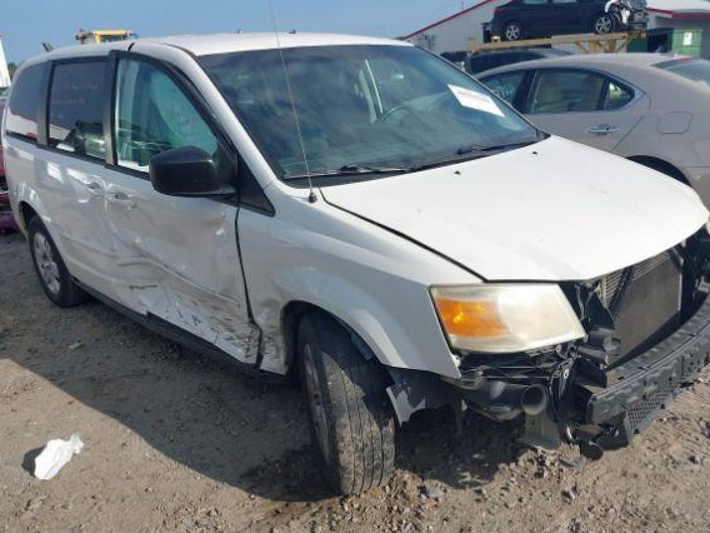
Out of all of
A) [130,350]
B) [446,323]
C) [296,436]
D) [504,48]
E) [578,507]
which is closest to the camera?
[446,323]

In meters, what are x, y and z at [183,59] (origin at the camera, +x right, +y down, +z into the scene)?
(-0.81, -0.98, 3.41)

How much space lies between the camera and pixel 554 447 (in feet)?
8.41

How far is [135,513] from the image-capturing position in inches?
120

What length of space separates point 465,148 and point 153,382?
2.23 meters

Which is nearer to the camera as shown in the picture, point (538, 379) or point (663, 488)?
point (538, 379)

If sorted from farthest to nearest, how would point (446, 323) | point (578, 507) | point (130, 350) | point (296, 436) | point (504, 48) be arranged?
point (504, 48) → point (130, 350) → point (296, 436) → point (578, 507) → point (446, 323)

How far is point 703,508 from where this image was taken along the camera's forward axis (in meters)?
2.75

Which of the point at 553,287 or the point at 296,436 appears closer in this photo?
the point at 553,287

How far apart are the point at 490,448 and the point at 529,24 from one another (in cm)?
1511

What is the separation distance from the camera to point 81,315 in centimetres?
536

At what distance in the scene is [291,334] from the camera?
3076mm

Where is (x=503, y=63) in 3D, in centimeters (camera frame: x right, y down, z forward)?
(291, -399, 1402)

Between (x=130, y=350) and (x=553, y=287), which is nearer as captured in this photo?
(x=553, y=287)

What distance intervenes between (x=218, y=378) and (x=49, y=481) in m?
1.08

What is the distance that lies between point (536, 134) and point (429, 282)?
1.82 meters

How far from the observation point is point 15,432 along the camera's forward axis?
378 centimetres

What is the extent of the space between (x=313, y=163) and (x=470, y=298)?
3.42 ft

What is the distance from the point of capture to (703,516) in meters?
2.71

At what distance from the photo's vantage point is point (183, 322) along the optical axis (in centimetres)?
374

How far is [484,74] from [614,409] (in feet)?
16.5

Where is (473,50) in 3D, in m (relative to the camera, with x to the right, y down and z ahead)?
(2.70, -4.93, 16.34)

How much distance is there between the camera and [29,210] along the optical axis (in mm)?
5390
